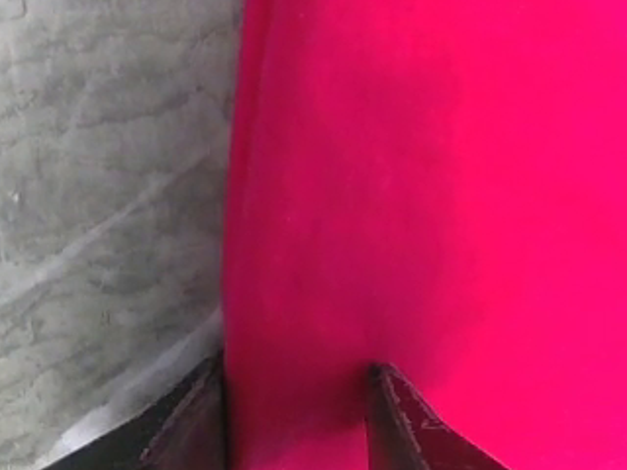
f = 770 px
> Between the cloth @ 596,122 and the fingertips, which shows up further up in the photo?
The cloth @ 596,122.
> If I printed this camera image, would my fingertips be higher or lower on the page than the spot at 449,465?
Higher.
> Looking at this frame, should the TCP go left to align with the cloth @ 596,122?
no
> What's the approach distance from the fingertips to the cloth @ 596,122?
3.4cm.
